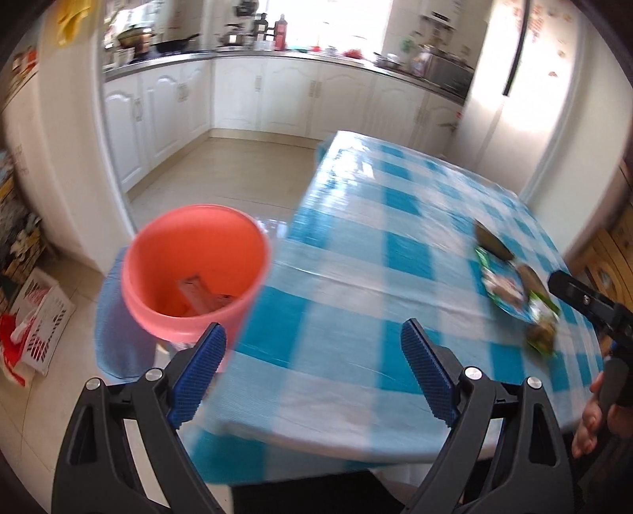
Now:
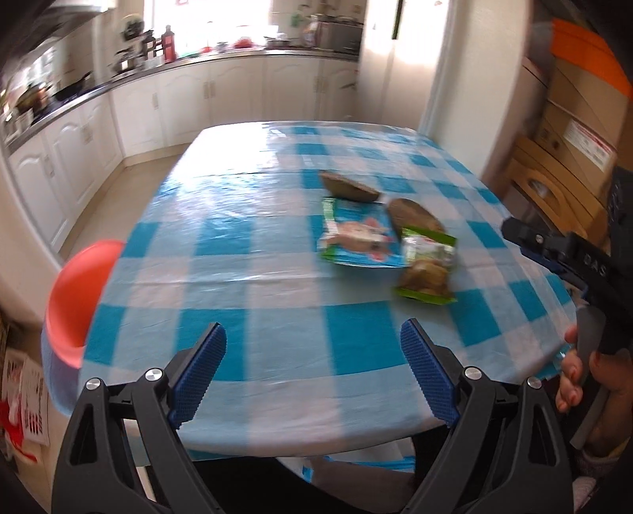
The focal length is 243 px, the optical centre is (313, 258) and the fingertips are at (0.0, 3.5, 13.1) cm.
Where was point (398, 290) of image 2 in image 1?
[528, 339]
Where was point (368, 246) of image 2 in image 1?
[513, 299]
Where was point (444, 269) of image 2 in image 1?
[553, 331]
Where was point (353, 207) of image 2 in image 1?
[498, 262]
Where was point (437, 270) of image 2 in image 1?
[551, 331]
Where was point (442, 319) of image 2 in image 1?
[544, 368]
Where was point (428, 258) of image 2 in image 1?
[547, 320]
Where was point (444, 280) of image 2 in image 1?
[552, 339]
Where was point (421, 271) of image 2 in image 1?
[544, 329]
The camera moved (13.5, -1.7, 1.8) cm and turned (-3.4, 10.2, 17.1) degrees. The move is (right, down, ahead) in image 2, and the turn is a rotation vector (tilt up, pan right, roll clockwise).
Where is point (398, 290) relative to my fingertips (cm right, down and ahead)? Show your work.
Match in image 1: (528, 339)
Lens distortion: too large to triangulate
Depth ~ 19.1 cm
Right of the camera ~ 7.0 cm
Down from the camera ~ 2.7 cm
Offset = (right, down, depth) - fingertips = (7.0, 2.7, 19.1) - (0.0, 3.5, 13.1) = (7.0, -0.8, 6.0) cm
Between the fingers? no
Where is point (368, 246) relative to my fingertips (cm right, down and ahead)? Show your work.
Match in image 1: (513, 299)
Lens distortion: too large to triangulate
Depth ~ 21.6 cm
Right of the camera = (x - centre x) * depth / focal length = (368 - 313) * 21.6 / 243 = 4.9 cm
Down from the camera = (y - centre y) * depth / focal length = (246 - 258) * 21.6 / 243 = -1.1 cm
Offset = (right, down, depth) - fingertips = (4.9, -1.1, 21.6) - (0.0, 3.5, 13.1) = (4.9, -4.6, 8.5) cm
Between the fingers? no
